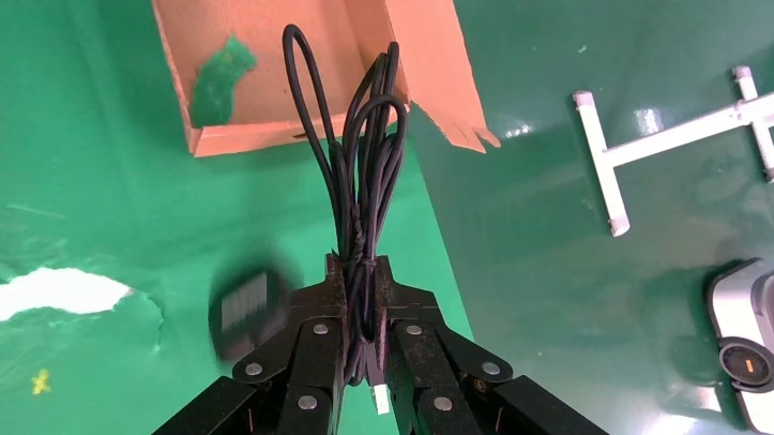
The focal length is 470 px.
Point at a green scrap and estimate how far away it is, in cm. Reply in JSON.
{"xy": [217, 76], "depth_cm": 37.3}
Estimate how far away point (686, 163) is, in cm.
133.6
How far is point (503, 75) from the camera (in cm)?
113.3
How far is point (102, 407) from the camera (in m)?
0.320
